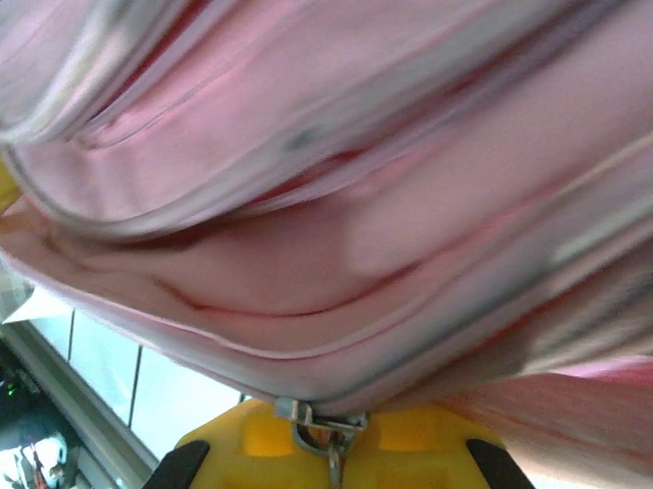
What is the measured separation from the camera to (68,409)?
355 millimetres

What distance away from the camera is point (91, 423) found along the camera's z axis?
1.093ft

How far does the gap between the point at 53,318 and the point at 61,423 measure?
94mm

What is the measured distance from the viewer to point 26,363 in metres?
0.404

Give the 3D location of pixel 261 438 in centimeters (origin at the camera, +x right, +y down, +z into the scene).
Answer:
(-1.2, 3.4, 7.2)

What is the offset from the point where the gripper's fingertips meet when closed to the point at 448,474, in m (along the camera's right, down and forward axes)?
(0.015, -0.002, -0.036)

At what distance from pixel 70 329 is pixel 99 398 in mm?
66

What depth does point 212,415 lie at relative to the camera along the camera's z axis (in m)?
0.241

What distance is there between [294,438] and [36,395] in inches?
16.94

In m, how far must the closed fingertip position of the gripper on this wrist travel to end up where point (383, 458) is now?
0.036

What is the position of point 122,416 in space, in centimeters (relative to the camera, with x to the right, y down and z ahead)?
(-15.4, 12.7, 30.3)

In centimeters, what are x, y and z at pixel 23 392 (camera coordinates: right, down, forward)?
(-29.5, 14.1, 38.9)

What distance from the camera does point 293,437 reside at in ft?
0.234

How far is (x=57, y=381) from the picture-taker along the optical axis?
1.205 feet

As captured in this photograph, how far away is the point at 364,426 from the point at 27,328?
45.1 cm

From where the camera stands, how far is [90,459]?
1.107 feet

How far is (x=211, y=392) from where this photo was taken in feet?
0.785

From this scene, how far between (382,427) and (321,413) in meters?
0.011

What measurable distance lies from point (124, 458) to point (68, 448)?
0.083 metres

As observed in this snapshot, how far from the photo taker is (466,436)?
6.3 centimetres
